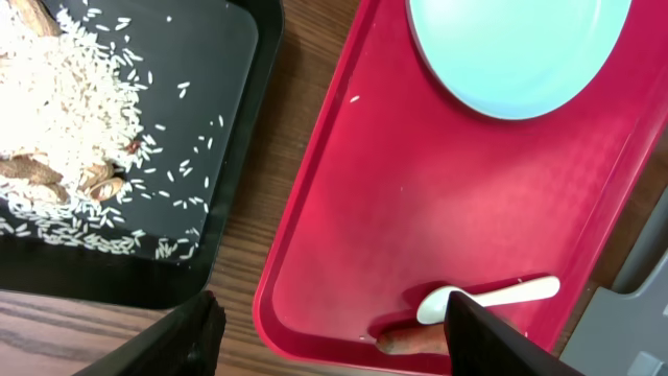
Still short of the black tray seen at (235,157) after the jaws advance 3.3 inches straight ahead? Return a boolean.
true
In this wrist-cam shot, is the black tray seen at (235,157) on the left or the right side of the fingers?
For the black tray seen at (235,157), it's left.
